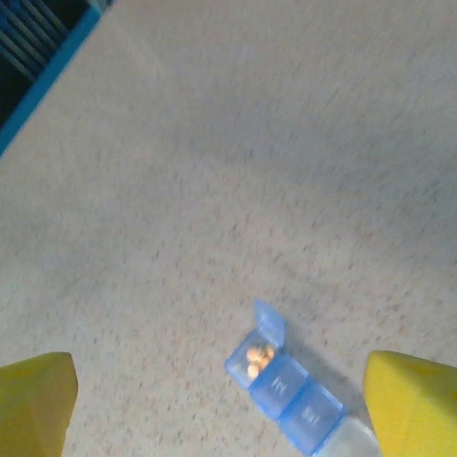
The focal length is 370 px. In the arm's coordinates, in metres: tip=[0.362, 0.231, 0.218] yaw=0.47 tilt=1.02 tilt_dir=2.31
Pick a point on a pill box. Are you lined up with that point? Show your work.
Pill box: at (290, 392)
Going straight down, the gripper lands at: (332, 412)
Offset right in the picture ≈ -0.026 m
Offset up in the picture ≈ 0.012 m
Picture right, in the arm's axes = (cos(yaw), sin(yaw)) = (cos(0.47), sin(0.47)) = (0.892, 0.453)
Picture up, in the arm's axes = (-sin(yaw), cos(yaw)) = (-0.453, 0.892)
Move = offset right * picture right + offset up * picture up = -0.026 * (0.892, 0.453) + 0.012 * (-0.453, 0.892) = (-0.029, -0.001) m
Target = tip + move = (0.362, 0.231) + (-0.029, -0.001) = (0.333, 0.230) m
Distance to move = sqrt((-0.029)^2 + (-0.001)^2) = 0.029 m
Lined up (within 0.02 m)? 0.029 >= 0.02, so no
